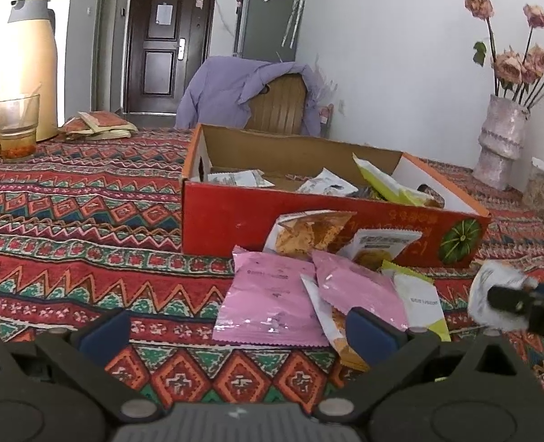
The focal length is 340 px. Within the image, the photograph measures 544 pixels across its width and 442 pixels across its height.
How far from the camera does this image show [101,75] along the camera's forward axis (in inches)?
130.56

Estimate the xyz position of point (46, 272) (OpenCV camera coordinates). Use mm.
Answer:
(-183, 42, 229)

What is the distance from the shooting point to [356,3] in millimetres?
1738

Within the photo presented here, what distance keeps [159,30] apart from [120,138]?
14.338ft

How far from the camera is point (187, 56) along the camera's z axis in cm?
422.5

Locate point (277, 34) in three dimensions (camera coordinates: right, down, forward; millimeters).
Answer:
(85, -1742, 2822)

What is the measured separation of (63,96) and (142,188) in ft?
8.40

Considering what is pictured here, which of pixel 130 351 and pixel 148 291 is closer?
pixel 130 351

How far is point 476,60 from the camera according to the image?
2.208 ft

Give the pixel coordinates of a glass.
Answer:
[16,125]

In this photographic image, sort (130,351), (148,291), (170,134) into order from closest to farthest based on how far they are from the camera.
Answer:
(130,351) < (148,291) < (170,134)

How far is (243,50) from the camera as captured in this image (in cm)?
286.2

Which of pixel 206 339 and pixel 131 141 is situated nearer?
pixel 206 339

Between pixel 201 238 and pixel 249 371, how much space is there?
12.8 cm

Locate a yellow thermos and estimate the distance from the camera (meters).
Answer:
[32,62], 0.456 meters

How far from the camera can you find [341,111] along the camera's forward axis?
6.666 ft

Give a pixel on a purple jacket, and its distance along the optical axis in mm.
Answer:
[223,92], 1211 mm

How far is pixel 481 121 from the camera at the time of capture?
945 mm

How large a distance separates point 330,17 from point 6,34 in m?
2.25

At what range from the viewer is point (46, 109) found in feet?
1.70

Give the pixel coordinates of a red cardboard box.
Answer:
[229,216]
